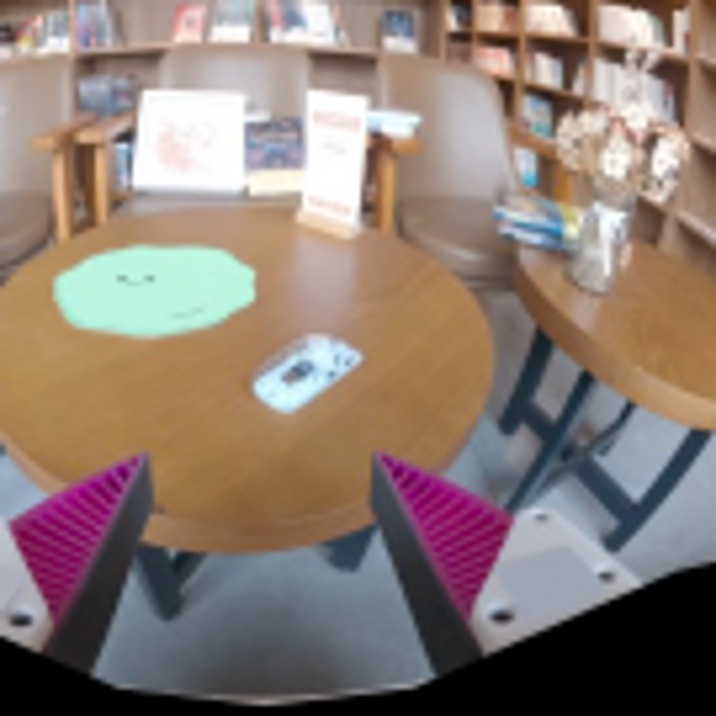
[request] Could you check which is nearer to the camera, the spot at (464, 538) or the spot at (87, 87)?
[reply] The spot at (464, 538).
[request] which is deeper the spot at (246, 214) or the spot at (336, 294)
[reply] The spot at (246, 214).
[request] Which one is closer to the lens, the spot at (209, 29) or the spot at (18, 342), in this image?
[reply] The spot at (18, 342).
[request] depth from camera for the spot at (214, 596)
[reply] 72.4 centimeters.
